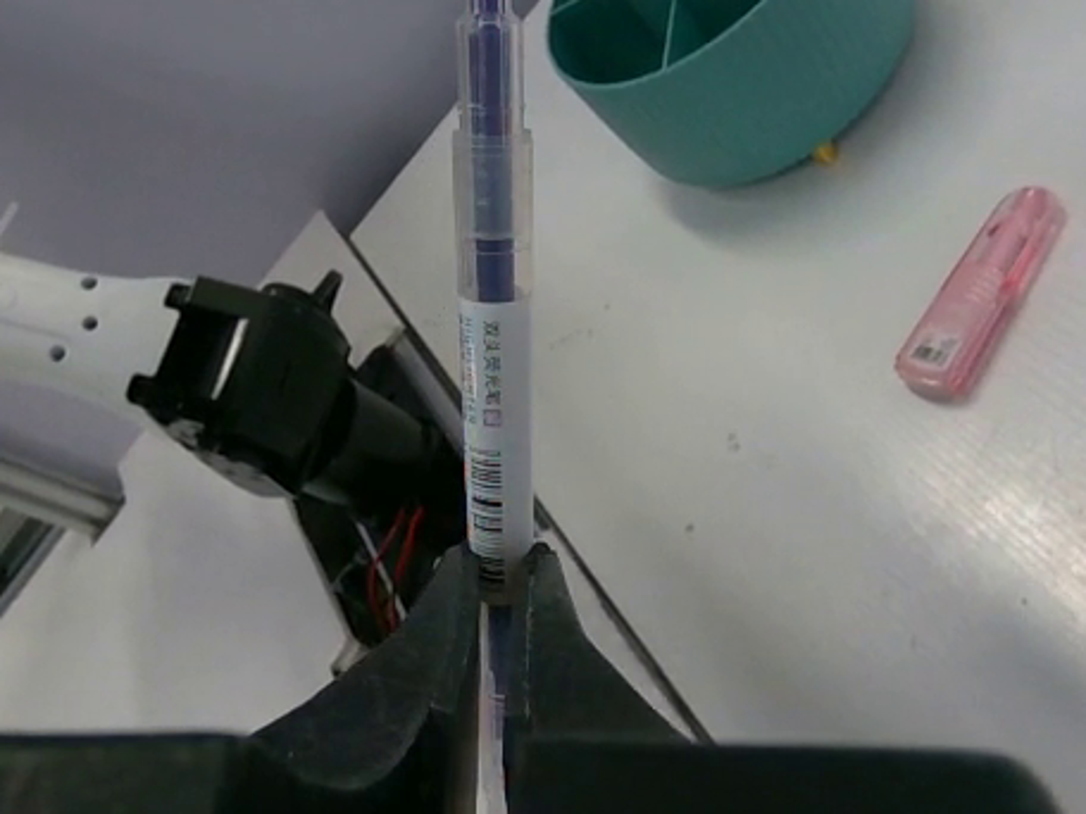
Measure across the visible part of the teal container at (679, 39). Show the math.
Physical size ≈ 15.8 cm
Edges: (548, 39), (908, 39)
Size in the image = 908 - 548 = 360 px
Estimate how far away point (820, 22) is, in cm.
35.6
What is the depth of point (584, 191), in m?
0.525
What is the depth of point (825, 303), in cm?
38.8
